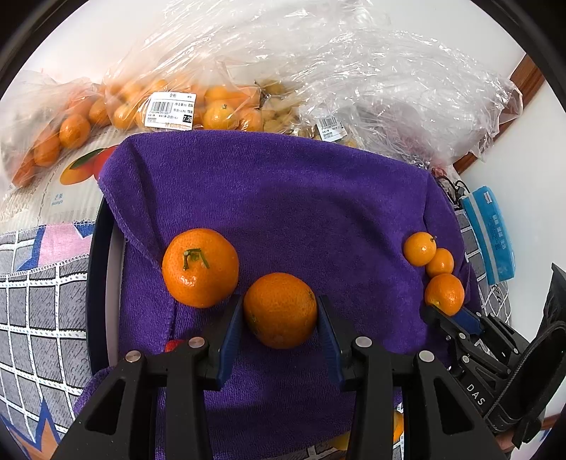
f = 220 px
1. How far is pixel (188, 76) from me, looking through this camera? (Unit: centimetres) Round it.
14 centimetres.
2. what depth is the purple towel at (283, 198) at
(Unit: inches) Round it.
7 inches.
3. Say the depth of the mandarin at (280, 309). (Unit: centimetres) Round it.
10 centimetres.
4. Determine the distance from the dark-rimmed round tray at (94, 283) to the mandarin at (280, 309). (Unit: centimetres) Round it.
10 centimetres.
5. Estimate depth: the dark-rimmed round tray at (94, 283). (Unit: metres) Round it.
0.09 metres.
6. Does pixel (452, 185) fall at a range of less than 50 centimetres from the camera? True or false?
True.
